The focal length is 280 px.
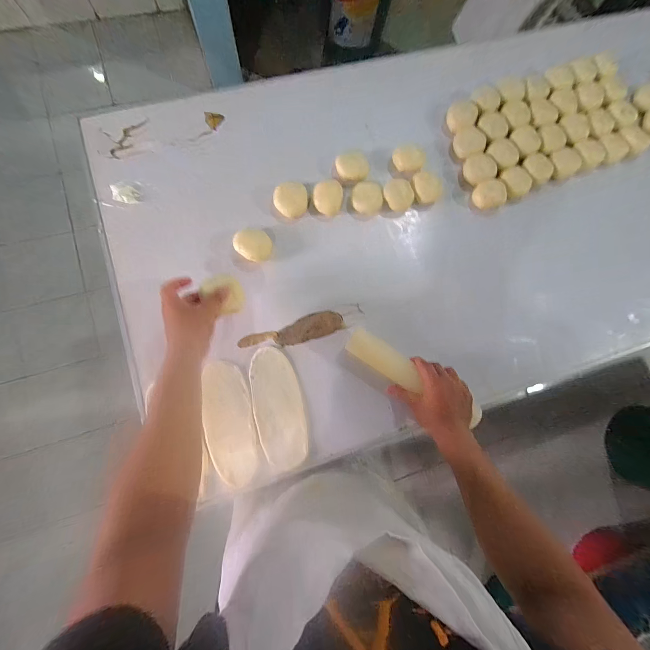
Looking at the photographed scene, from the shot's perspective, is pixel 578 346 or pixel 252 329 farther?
pixel 578 346

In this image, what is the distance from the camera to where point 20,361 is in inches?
48.09

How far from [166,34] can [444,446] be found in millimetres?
2348

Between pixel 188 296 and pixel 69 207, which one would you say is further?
pixel 69 207

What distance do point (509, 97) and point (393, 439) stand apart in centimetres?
78.7

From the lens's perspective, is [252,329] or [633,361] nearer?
[252,329]

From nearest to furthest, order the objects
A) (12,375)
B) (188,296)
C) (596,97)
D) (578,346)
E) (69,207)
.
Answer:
(188,296)
(578,346)
(596,97)
(12,375)
(69,207)

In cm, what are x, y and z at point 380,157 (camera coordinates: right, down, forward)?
(12.2, -36.7, 61.2)

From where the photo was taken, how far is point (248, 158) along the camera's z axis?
1.939ft

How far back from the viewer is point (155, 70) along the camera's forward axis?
1.63 metres

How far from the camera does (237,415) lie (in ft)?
1.64

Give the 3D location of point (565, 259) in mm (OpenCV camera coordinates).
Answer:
(507, -138, 588)

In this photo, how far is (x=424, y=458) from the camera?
45.3 cm

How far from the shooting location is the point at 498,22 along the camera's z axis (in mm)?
946

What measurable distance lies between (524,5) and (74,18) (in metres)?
2.04

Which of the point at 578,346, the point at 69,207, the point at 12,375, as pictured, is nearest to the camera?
the point at 578,346

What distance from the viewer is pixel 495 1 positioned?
3.049 feet

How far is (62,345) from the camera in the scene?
1294 mm

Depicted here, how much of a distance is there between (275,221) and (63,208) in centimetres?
151.0

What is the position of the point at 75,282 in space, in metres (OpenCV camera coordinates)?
(-1.183, -0.203, 1.322)

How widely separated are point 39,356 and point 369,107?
164.4 centimetres

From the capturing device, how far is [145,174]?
570 mm

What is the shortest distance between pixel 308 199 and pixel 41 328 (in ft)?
4.79
